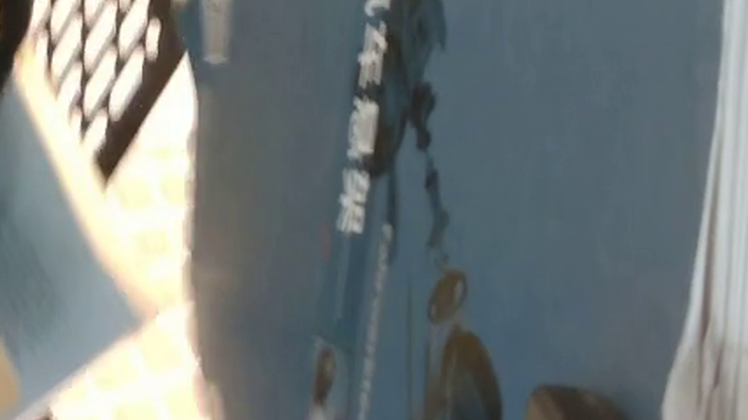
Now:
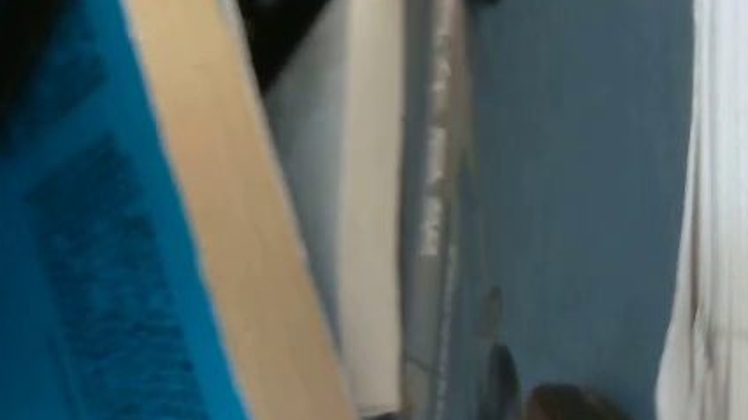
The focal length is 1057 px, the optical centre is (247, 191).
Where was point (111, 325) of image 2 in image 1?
out of view
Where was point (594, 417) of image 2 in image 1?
on the gripper
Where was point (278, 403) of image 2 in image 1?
out of view
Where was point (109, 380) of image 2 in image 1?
out of view
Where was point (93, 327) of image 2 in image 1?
out of view
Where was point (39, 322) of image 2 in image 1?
out of view
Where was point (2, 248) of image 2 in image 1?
out of view
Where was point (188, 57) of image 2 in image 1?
out of view
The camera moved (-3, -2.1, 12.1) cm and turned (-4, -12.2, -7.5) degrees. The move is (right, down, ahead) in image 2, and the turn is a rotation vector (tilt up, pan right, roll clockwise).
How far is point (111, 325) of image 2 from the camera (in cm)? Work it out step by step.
Match in image 1: out of view, so can't triangulate
Depth by eye ≈ 22.4 cm
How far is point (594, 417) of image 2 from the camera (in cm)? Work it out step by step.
Match in image 1: it moves with the camera, so can't triangulate
Depth by eye ≈ 10.1 cm
